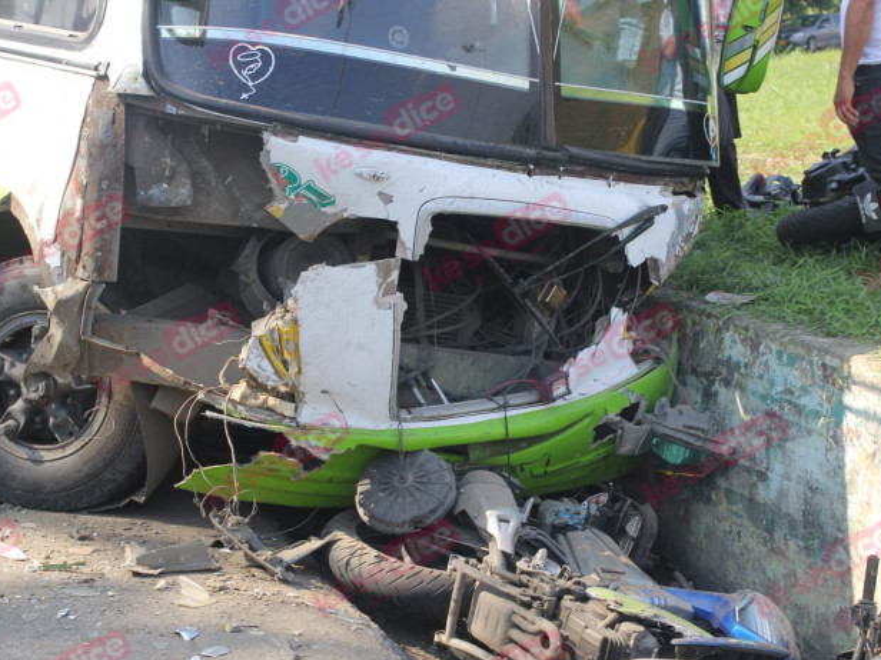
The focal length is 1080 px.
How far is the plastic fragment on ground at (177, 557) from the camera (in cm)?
405.9
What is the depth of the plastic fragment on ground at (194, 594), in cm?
382.0
